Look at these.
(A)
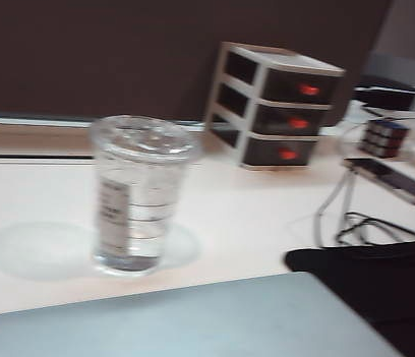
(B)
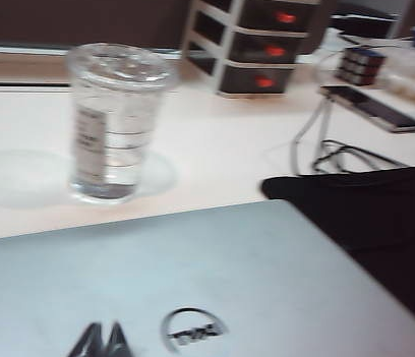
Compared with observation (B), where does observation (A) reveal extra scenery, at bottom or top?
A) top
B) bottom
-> A
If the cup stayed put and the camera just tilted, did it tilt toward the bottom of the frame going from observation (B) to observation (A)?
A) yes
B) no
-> B
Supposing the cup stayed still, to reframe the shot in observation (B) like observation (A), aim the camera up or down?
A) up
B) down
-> A
